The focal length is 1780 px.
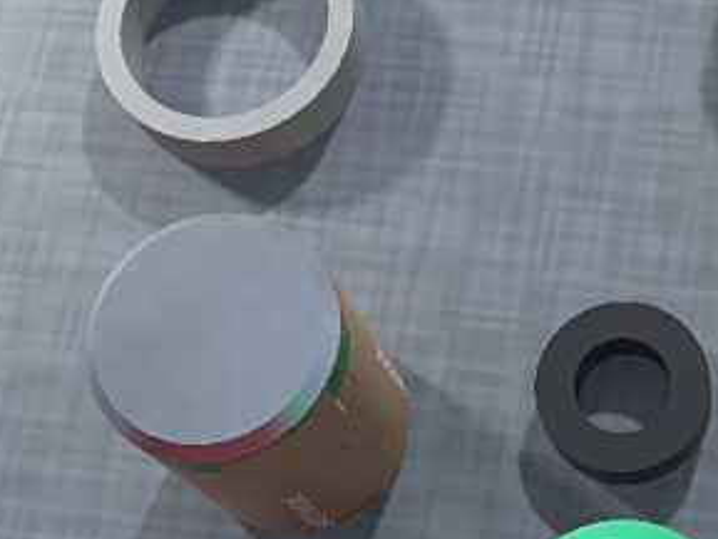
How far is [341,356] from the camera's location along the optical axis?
51.0cm

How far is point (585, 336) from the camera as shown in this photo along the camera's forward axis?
0.582 metres

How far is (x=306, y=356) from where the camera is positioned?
1.649 feet

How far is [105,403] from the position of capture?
51.3 cm
